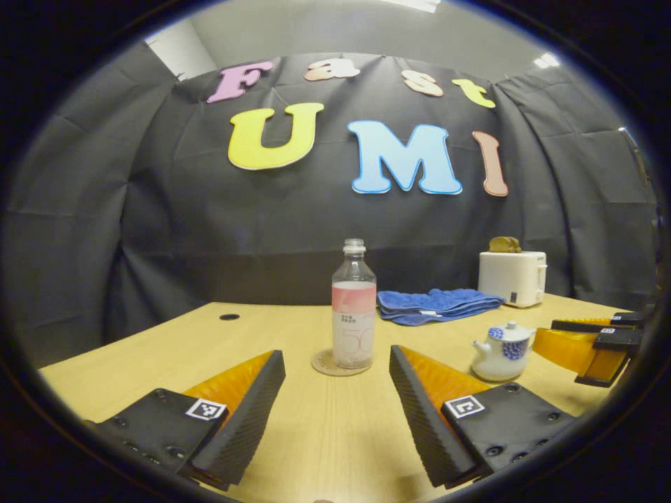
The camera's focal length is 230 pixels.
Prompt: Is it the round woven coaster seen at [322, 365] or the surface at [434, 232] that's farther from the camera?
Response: The surface at [434, 232].

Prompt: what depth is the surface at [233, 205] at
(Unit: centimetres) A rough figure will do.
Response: 69 cm.

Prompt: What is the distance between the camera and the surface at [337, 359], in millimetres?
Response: 310 mm.

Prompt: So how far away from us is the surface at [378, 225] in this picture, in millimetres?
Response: 711 mm.

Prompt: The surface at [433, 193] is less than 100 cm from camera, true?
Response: Yes.

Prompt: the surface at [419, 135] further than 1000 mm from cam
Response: No.

